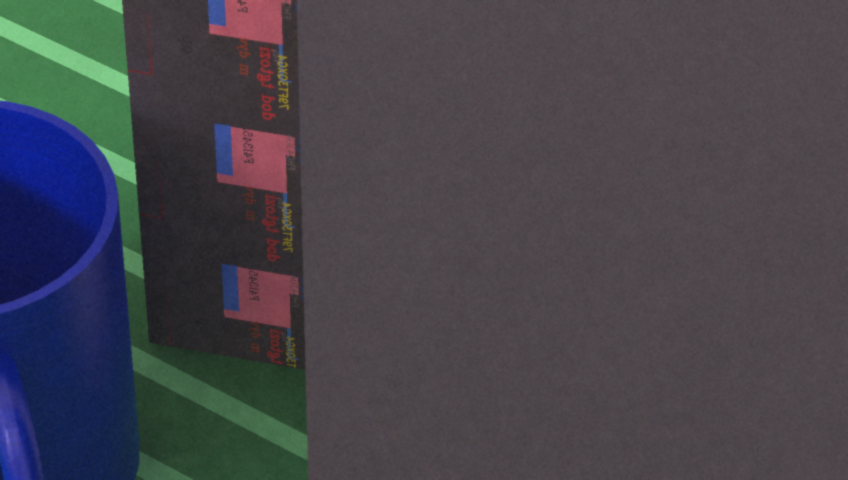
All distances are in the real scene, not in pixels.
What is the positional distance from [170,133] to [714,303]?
316 mm

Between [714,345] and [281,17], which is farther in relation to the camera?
[281,17]

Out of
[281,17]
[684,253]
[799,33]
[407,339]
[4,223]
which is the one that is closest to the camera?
[799,33]

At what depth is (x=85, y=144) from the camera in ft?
2.499

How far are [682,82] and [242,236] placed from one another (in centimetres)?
35.2

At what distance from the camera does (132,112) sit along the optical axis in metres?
0.782

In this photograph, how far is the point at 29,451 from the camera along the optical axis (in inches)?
28.03

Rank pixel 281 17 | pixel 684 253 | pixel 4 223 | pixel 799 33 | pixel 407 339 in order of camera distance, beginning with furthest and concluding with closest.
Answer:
pixel 4 223 → pixel 281 17 → pixel 407 339 → pixel 684 253 → pixel 799 33

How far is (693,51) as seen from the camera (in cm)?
46.2

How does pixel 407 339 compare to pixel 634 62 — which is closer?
pixel 634 62

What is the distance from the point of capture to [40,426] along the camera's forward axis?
0.751 m

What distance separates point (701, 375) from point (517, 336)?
42 mm

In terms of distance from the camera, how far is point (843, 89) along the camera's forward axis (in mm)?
446

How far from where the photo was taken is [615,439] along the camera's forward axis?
0.536 metres

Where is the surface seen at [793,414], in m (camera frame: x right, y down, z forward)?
(0.065, 0.031, 0.499)

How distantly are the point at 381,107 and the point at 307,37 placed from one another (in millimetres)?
19

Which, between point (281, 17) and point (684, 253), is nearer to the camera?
point (684, 253)

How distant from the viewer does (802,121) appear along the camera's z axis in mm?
456

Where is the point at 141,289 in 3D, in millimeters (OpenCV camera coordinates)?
(-86, 15, 864)

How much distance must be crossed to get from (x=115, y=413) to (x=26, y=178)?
70 mm

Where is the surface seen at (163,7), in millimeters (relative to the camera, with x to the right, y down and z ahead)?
(-69, -62, 753)

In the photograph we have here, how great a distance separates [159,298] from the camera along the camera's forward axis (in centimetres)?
83.2
